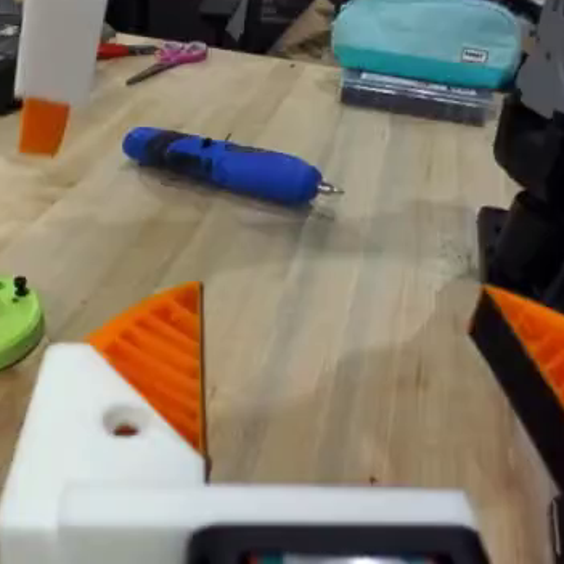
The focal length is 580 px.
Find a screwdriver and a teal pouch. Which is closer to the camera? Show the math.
Screwdriver: at (267, 175), depth ≈ 54.6 cm
Teal pouch: at (425, 36), depth ≈ 73.9 cm
Comparison: 54.6 < 73.9
Closer to the camera: screwdriver
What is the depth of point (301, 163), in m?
0.55
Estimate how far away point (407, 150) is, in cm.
68.4
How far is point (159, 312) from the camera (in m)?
0.17
